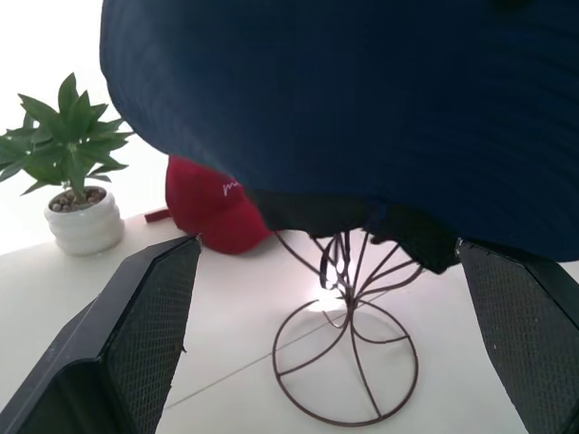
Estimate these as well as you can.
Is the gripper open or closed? It is open.
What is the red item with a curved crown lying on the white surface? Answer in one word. Cap
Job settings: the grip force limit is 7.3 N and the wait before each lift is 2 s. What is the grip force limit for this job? The grip force limit is 7.3 N.
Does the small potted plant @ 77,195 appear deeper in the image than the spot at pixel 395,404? yes
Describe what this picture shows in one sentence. A dark blue fabric item hangs over a brown wire stand on a white surface, with a red cap and a green plant in a white pot behind it and black gripper fingers at either side.
